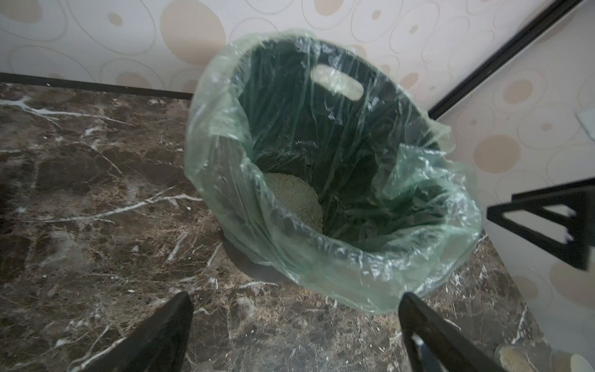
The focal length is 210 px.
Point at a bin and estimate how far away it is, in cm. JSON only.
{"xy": [354, 112], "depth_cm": 25.3}
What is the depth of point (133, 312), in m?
0.258
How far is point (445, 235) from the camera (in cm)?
14.0
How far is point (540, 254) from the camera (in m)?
0.541
